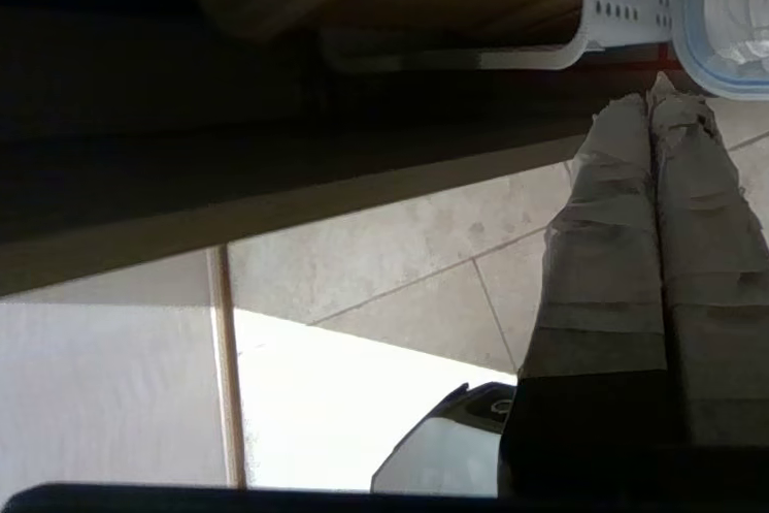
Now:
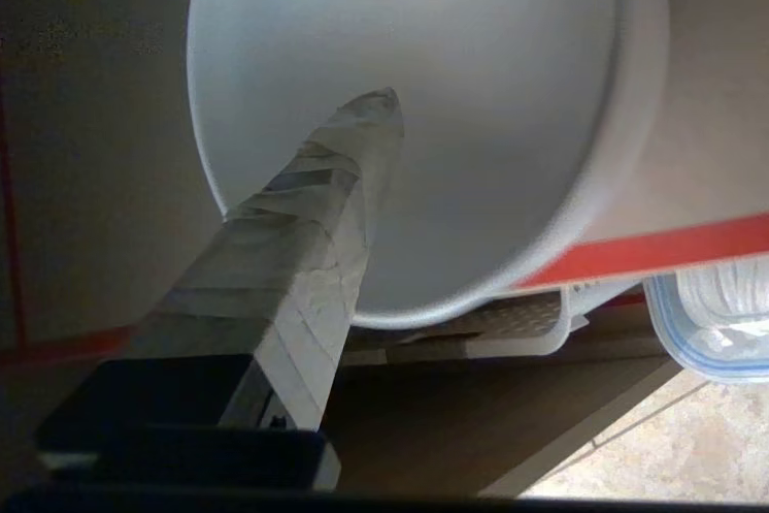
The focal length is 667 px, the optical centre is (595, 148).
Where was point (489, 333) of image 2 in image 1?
[503, 50]
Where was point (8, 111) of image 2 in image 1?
out of view
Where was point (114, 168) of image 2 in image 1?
out of view
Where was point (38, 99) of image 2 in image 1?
out of view
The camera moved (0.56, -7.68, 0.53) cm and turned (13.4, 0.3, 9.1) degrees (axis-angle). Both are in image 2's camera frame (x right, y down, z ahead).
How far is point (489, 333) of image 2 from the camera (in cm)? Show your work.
Match in image 1: (503, 50)
Lens distortion: small
Corrected for the turn = (503, 50) rotated by (-13.4, -0.3, -9.1) degrees = (498, 222)
Shift in y = 222 - 333 = -111 px
Pixels from centre = 222 - 148 = 74 px
Depth = (focal length × move down - pixels from centre × move ahead) / shift = (667 × (-7.68) - 74 × 0.53) / (-111) = (-5122.56 - 39.22) / (-111) = -5161.78 / (-111) = 46.5 cm
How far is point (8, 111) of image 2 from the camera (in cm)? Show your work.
Match in image 1: out of view, so can't triangulate
Depth by eye ≈ 32.7 cm
